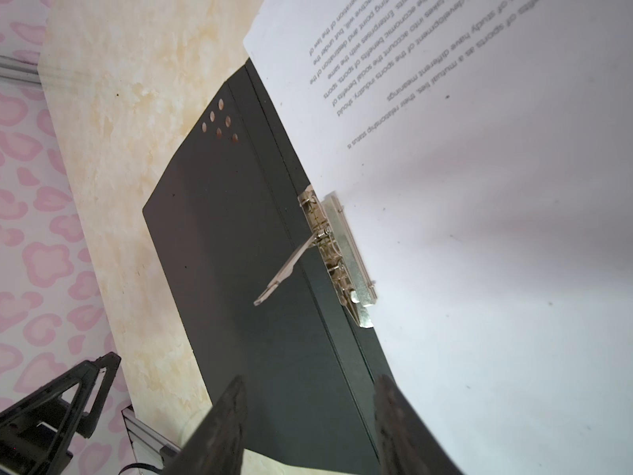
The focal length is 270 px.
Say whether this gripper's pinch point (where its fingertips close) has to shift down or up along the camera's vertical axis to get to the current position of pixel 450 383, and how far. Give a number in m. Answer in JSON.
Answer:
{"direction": "down", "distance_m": 0.026}

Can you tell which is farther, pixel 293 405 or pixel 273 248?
pixel 293 405

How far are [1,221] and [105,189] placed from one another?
0.29 m

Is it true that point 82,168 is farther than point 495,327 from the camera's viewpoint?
Yes

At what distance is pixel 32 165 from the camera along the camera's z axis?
1.805ft

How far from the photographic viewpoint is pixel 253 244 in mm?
226

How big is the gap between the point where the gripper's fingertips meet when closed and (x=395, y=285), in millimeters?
86

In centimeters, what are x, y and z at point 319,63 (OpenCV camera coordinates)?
(0.1, -9.8, 16.0)

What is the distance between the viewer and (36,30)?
478 mm

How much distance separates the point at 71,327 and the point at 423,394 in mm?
724

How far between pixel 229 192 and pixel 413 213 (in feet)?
0.52

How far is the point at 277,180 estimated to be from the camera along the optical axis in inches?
7.79

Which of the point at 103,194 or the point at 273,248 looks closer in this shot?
the point at 273,248

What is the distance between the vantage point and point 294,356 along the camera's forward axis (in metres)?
0.22

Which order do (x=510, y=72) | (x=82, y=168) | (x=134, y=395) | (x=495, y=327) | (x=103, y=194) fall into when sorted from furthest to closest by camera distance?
1. (x=134, y=395)
2. (x=82, y=168)
3. (x=103, y=194)
4. (x=495, y=327)
5. (x=510, y=72)

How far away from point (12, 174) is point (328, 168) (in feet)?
2.38

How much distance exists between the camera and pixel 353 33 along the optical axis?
0.15 meters

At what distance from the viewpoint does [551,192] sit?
112 mm

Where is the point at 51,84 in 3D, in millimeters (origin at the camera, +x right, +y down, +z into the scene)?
(-494, -265, 482)

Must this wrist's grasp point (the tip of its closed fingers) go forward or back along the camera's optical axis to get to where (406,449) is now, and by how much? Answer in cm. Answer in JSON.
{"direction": "back", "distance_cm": 2.9}

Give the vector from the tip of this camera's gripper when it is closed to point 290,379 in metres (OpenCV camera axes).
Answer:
(-0.020, 0.066, 0.138)

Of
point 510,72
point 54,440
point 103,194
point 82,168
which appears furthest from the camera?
point 82,168

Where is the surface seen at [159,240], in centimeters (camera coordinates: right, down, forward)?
(-19.9, 0.3, 33.2)

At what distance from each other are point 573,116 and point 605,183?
0.087ft

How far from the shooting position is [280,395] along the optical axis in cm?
24.5

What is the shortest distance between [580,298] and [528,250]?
0.03 metres

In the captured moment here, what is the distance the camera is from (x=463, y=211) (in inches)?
5.19
